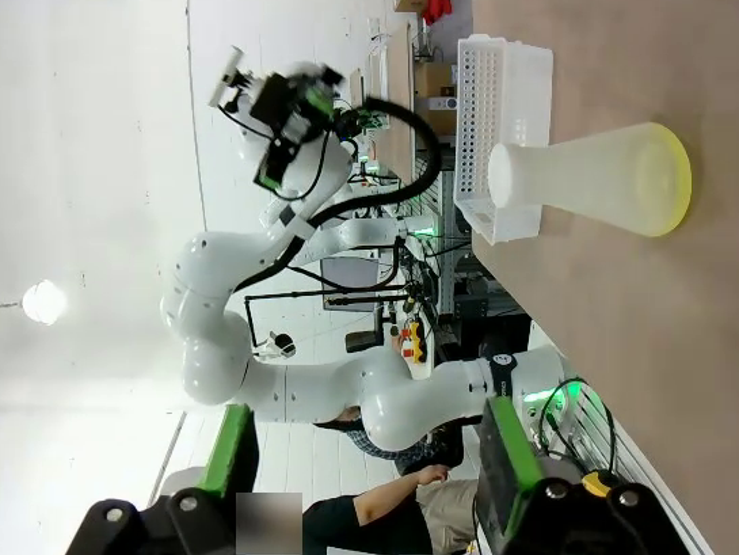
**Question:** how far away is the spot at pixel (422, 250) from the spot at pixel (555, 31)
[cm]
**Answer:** 150.9 centimetres.

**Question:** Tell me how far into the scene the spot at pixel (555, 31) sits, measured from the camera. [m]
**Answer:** 0.553 metres.

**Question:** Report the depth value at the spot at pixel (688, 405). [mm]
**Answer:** 366 millimetres.

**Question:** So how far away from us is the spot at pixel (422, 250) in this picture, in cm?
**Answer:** 204.8 centimetres.

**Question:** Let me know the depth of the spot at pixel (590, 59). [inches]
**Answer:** 19.2 inches.

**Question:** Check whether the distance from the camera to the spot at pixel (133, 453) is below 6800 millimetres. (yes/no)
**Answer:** Yes.

